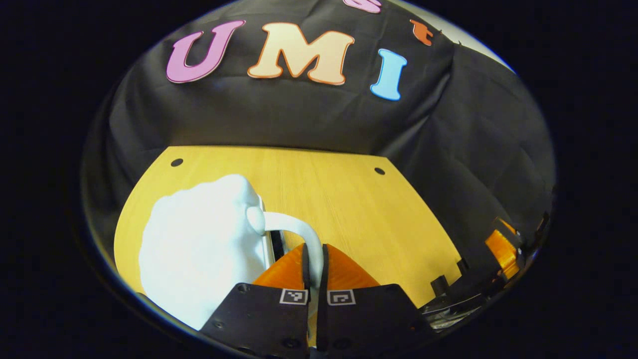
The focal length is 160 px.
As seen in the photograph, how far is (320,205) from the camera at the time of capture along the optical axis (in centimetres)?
42.6

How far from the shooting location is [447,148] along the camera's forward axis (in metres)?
0.618

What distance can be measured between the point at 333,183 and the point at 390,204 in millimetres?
205

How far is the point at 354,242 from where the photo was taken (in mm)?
351

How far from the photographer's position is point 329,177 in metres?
0.532

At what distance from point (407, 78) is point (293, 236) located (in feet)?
2.600

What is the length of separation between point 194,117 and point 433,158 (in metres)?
1.102

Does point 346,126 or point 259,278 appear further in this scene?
point 346,126

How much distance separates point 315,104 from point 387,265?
0.600 m

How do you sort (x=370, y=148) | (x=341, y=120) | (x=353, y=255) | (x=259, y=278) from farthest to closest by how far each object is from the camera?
(x=370, y=148), (x=341, y=120), (x=353, y=255), (x=259, y=278)

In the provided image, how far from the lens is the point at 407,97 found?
0.526 m

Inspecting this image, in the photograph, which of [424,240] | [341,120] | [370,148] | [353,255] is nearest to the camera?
[353,255]

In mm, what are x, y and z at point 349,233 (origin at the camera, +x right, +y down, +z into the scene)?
(74, 140, 368)

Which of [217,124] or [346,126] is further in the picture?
[346,126]

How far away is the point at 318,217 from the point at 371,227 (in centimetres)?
14.5

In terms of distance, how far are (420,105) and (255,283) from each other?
0.860 metres

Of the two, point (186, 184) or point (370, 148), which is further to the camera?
point (370, 148)

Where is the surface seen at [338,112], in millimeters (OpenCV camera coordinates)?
(75, -304, 546)

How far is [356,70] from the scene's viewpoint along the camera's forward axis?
42.4 cm

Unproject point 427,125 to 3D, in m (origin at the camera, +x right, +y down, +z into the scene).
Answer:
(0.576, -0.344, 0.647)

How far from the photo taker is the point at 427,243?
0.387 metres

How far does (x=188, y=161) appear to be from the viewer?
1.448 feet

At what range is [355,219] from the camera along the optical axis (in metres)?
0.408
